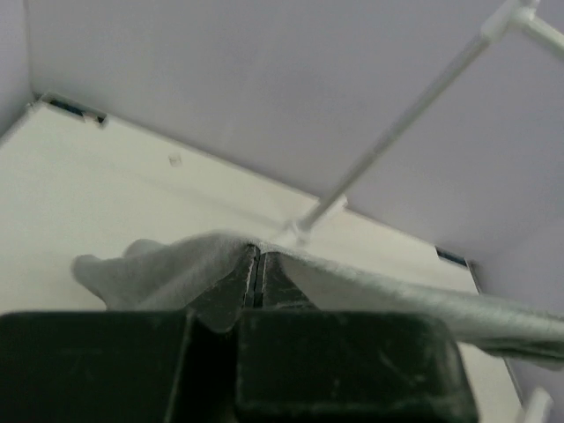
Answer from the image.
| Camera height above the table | 49.4 centimetres |
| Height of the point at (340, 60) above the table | 27.5 centimetres |
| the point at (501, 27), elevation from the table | 46.0 centimetres |
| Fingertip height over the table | 37.9 centimetres |
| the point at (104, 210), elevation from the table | 0.0 centimetres |
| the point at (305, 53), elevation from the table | 25.7 centimetres |
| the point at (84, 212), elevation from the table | 0.0 centimetres |
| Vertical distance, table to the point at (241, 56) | 20.0 centimetres |
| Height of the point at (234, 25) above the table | 24.4 centimetres |
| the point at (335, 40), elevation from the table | 30.2 centimetres |
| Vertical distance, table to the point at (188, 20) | 21.5 centimetres |
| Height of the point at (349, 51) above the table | 29.6 centimetres |
